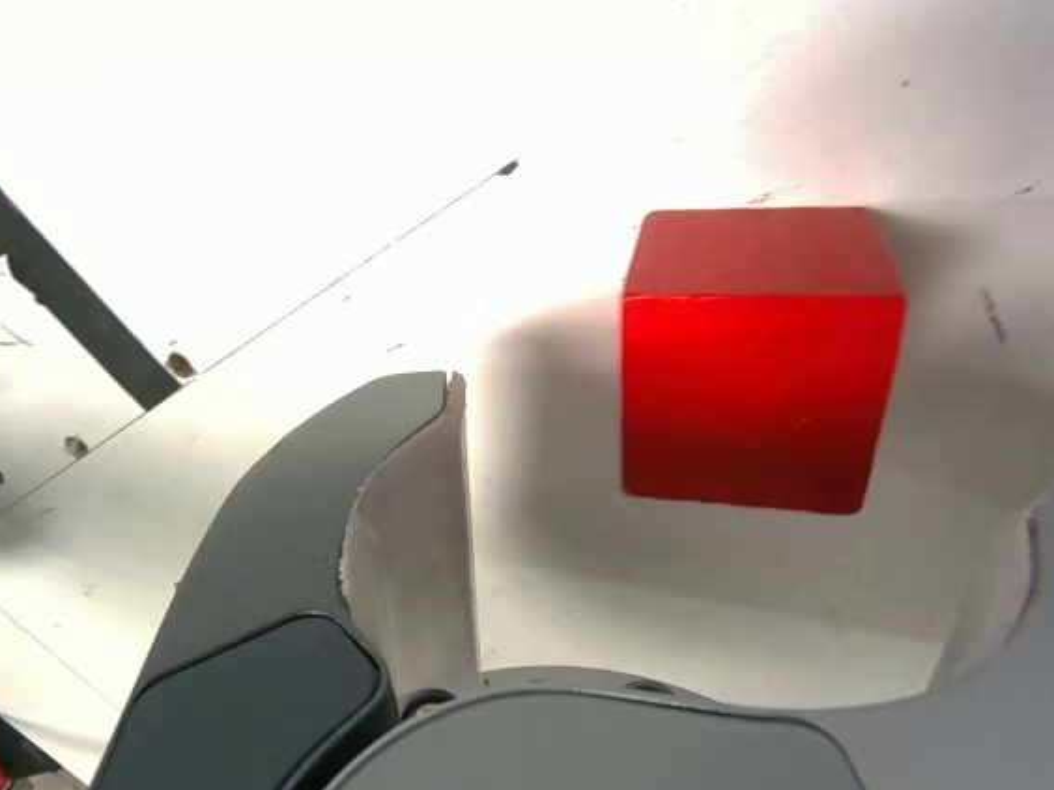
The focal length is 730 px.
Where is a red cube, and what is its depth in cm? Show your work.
Pixel: (761, 353)
Edges: (621, 361), (897, 361)
Apparent size = 897 - 621 = 276 px
True size ≈ 3.7 cm
Depth = focal length × true size / apparent size = 730 × 3.7 / 276 = 9.8 cm
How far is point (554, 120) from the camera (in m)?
0.14
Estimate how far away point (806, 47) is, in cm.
12.0
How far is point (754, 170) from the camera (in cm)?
13.3
